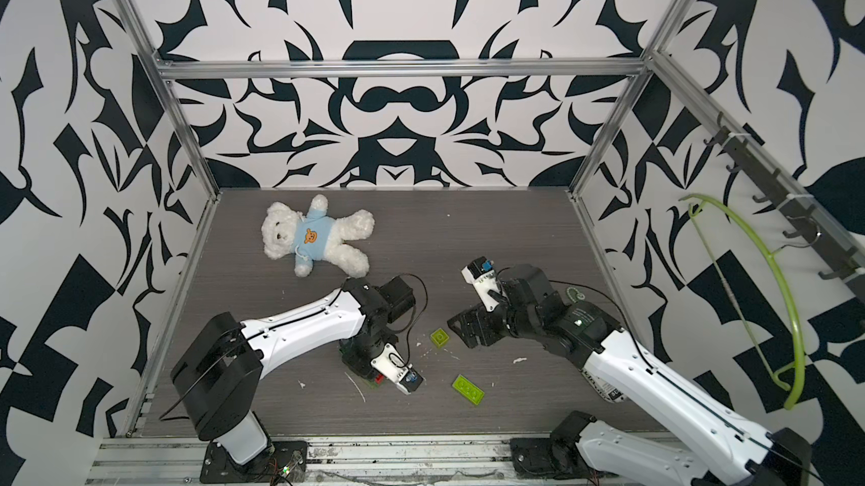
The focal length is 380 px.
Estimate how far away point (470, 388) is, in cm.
84.4
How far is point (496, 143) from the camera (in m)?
1.150
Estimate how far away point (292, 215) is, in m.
1.032
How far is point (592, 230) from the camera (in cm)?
120.1
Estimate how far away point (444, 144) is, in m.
1.154
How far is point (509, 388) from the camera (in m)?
0.848
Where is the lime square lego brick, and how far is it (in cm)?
(439, 337), 90.2 cm
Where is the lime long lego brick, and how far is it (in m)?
(466, 388), 0.842 m
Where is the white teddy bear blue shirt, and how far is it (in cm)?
(309, 237), 100.9 cm
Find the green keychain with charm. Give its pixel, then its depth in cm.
(574, 295), 99.8 cm
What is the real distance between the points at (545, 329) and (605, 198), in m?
0.719
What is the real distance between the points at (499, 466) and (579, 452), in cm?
19.1
